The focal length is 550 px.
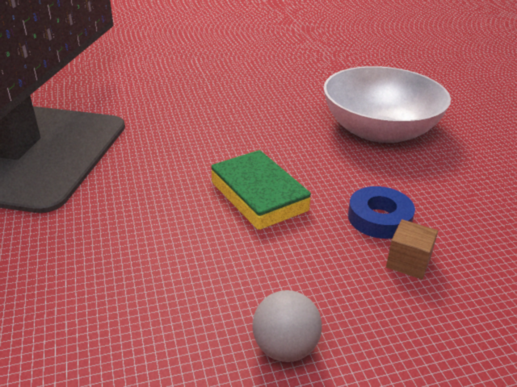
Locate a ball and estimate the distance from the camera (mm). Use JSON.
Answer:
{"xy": [287, 326], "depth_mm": 422}

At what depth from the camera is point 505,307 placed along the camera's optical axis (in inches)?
20.03

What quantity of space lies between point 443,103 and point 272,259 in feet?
1.17

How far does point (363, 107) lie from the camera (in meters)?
0.81

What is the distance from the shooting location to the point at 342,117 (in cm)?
71.2

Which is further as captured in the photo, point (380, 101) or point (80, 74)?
point (80, 74)

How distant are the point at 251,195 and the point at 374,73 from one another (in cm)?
33.2

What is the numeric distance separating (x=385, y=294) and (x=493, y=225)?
175 millimetres

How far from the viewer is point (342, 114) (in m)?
0.71

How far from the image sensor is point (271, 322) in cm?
42.6

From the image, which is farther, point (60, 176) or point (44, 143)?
point (44, 143)

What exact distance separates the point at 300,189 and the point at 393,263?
0.13 m

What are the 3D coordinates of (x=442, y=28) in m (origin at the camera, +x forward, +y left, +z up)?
(1.125, -0.375, 0.338)

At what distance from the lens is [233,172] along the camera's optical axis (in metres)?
0.64

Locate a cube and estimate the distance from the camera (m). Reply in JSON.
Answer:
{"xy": [411, 248], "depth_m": 0.521}

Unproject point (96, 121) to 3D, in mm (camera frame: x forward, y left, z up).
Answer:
(759, 223, 100)

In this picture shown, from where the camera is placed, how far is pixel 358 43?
41.29 inches

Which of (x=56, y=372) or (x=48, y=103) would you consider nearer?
(x=56, y=372)

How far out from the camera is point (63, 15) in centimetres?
71.6
